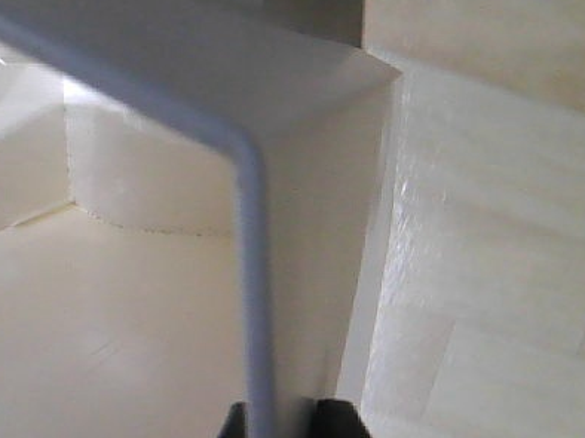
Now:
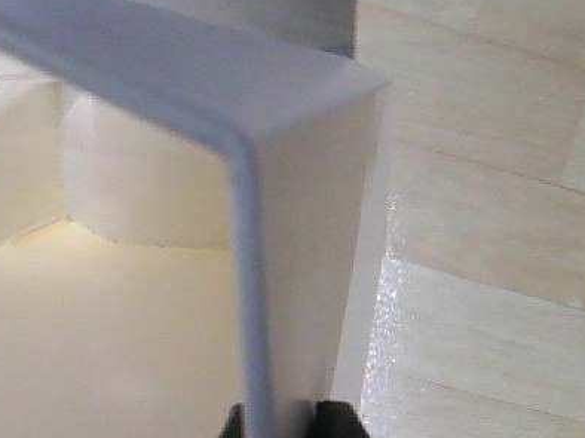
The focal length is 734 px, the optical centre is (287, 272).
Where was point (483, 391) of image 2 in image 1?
[535, 221]
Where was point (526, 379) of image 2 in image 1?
[581, 209]
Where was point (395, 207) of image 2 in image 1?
[454, 17]
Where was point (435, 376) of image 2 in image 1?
[487, 203]
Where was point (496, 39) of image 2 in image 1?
out of view
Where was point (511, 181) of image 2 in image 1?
out of view
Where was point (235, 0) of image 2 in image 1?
out of view
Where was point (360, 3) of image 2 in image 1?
out of view
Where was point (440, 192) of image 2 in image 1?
[502, 2]
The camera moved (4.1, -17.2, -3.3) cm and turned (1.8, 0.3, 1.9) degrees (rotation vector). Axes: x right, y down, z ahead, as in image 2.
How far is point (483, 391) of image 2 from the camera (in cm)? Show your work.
Same point in image 1: (535, 221)
Lens distortion: small
Corrected for the turn = (535, 221) rotated by (-1.8, -0.3, -1.9) degrees = (529, 236)
Parallax in y = 236 - 391 = -155 px
Pixels from centre = 236 - 272 = -36 px
Depth = (focal length * move down - pixels from centre * move ahead) / parallax = (734 * (-17.2) - (-36) * (-3.3)) / (-155) = (-12624.8 - 118.8) / (-155) = -12743.6 / (-155) = 82.2 cm
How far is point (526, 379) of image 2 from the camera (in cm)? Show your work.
Same point in image 1: (581, 209)
Lens distortion: small
Corrected for the turn = (581, 209) rotated by (-1.8, -0.3, -1.9) degrees = (574, 223)
Parallax in y = 223 - 379 = -156 px
Pixels from centre = 223 - 272 = -49 px
Depth = (focal length * move down - pixels from centre * move ahead) / parallax = (734 * (-17.2) - (-49) * (-3.3)) / (-156) = (-12624.8 - 161.7) / (-156) = -12786.5 / (-156) = 82.0 cm
